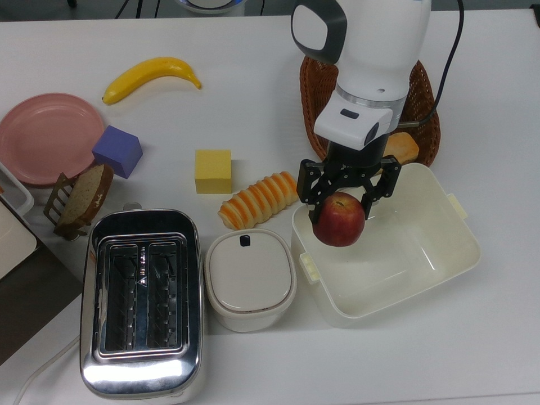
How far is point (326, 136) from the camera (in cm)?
59.4
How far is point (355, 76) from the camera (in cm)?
58.5
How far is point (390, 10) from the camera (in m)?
0.525
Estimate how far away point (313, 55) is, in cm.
63.5
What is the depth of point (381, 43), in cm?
54.5
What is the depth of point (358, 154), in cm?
64.5
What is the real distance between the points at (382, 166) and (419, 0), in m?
0.244
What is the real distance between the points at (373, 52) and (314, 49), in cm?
8.3
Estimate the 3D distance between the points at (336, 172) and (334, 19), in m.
0.206
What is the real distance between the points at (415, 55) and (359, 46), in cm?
6.5
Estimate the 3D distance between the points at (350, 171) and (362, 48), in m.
0.187
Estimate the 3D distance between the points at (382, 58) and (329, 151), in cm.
15.7
